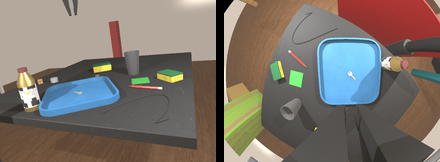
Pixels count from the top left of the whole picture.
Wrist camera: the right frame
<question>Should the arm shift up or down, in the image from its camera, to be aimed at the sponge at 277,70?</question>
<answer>Up.</answer>
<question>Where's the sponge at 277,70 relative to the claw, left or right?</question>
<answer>Left.</answer>
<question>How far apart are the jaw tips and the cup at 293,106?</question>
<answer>32.5 cm.</answer>
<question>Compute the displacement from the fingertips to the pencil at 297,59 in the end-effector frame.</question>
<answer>Left by 21.2 cm, up by 7.7 cm, forward by 29.0 cm.</answer>
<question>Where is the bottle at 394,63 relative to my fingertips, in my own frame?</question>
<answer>Right by 17.7 cm, up by 5.9 cm, forward by 18.6 cm.</answer>
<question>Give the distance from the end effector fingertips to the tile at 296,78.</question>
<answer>37.3 cm.</answer>
